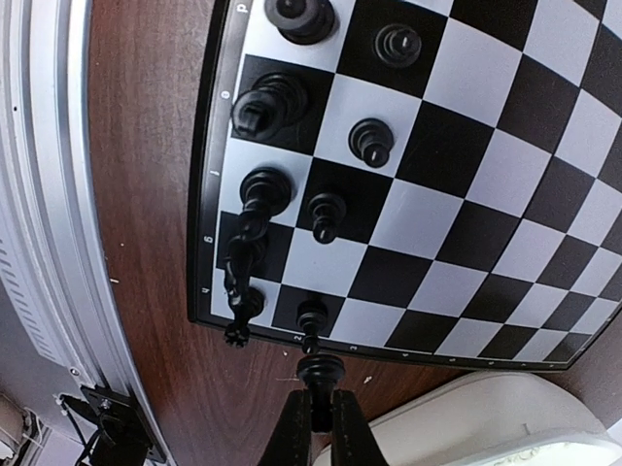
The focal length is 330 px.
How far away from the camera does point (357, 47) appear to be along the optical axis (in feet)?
0.317

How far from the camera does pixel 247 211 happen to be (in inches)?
4.00

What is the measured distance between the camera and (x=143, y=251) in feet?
0.543

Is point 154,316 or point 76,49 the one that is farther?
point 154,316

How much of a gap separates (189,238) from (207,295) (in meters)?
0.034

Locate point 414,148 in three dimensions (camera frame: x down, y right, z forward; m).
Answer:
(-0.030, 0.036, 0.114)

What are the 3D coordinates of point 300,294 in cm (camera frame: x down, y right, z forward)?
(3.0, -0.7, 15.3)

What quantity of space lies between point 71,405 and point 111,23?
0.428 metres

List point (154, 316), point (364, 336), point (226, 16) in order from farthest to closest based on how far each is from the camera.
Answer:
1. point (154, 316)
2. point (364, 336)
3. point (226, 16)

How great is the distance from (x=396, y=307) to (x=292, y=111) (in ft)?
0.342

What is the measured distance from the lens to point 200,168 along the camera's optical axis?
0.398 ft

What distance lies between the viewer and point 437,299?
15.2 cm

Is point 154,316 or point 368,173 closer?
point 368,173

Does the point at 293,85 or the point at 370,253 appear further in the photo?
the point at 370,253

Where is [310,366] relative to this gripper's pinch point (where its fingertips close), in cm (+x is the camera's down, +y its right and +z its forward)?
(-1.2, -0.3, 0.5)

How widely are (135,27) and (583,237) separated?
0.758ft

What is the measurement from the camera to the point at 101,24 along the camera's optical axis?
103 millimetres

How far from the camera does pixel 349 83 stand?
103 millimetres

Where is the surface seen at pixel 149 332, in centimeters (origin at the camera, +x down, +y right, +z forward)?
(7.1, -11.6, 20.3)

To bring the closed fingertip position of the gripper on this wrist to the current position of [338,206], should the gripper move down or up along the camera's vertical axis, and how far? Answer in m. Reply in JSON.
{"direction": "up", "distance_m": 0.064}

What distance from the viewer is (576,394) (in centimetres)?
24.8

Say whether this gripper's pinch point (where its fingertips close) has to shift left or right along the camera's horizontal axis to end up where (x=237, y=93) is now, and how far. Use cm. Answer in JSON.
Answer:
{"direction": "left", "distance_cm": 2.9}

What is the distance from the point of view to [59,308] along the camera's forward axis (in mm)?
198

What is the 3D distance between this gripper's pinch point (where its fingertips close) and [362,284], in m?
0.067

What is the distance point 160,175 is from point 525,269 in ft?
0.599

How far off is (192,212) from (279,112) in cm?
7.6

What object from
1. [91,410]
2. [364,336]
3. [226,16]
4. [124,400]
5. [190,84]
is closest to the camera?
[226,16]
